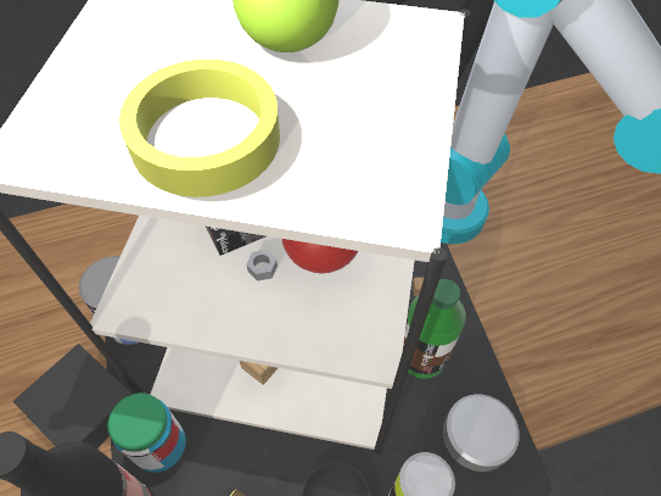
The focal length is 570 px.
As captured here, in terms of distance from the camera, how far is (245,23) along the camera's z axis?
390mm

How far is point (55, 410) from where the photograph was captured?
66.5 centimetres

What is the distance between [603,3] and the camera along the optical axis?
53.6cm

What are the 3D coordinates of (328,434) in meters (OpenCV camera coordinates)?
(-0.003, 0.226, 0.689)

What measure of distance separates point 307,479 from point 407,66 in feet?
1.54

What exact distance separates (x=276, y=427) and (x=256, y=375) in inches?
2.64

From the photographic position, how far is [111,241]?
85.5cm

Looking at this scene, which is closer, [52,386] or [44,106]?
[44,106]

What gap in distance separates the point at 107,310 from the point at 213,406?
0.23m

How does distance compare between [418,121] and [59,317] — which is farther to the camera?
[59,317]

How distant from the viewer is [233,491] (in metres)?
0.64

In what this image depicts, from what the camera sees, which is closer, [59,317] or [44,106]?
[44,106]

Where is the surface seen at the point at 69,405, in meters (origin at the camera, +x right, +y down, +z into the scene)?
(-0.307, 0.185, 0.669)

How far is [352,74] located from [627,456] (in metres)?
1.28

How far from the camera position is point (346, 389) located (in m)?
0.72

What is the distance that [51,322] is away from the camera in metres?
0.78

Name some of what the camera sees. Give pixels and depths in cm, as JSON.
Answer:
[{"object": "can", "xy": [420, 490], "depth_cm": 53.9}, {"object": "jar", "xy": [146, 432], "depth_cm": 59.6}, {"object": "bottle", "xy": [76, 494], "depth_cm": 45.7}]

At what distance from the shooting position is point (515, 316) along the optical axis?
0.79 m
